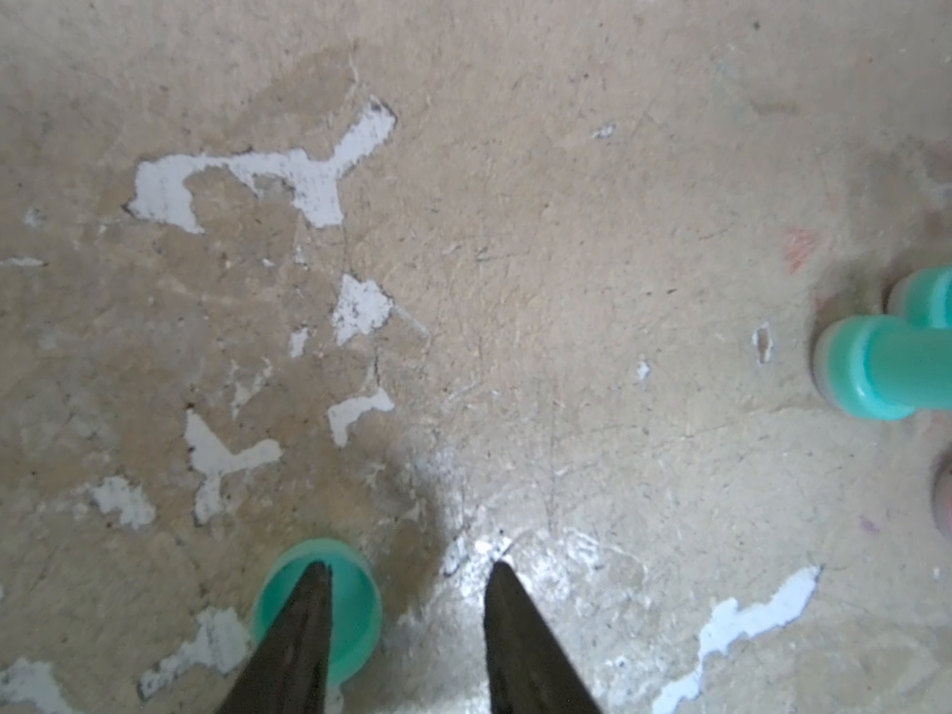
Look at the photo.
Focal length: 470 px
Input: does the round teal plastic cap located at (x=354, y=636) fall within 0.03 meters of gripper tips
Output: yes
